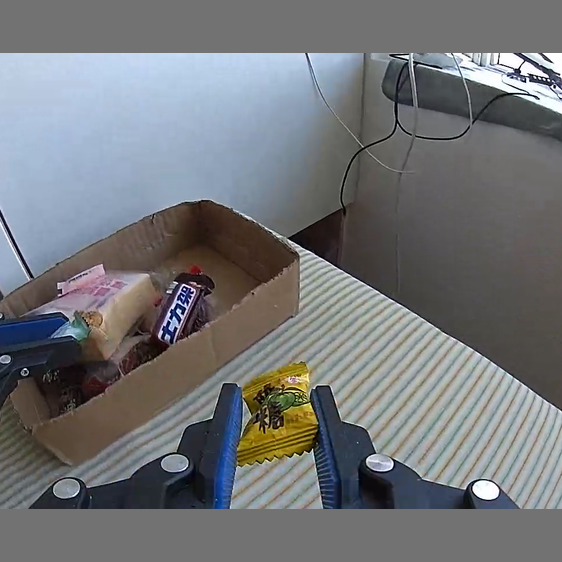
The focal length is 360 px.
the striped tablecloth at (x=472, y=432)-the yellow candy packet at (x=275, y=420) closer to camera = The yellow candy packet
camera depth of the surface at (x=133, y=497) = 5.8 cm
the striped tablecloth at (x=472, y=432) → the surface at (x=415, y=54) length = 57.8 cm
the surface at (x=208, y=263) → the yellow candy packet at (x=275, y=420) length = 30.0 cm
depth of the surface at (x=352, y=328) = 31.4 cm
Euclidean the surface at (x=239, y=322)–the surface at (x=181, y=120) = 27.6 cm
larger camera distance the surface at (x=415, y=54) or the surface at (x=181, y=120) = The surface at (x=415, y=54)
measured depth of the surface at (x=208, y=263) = 38.4 cm
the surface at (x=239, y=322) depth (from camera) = 26.8 cm
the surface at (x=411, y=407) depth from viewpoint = 25.3 cm
